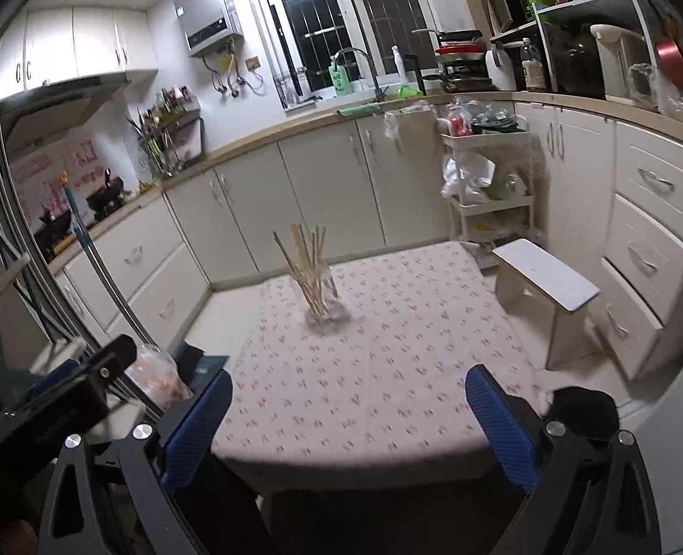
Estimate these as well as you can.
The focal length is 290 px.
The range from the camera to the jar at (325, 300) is 0.58 meters.
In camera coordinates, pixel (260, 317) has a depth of 0.63 meters.
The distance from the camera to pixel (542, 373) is 0.70 meters.
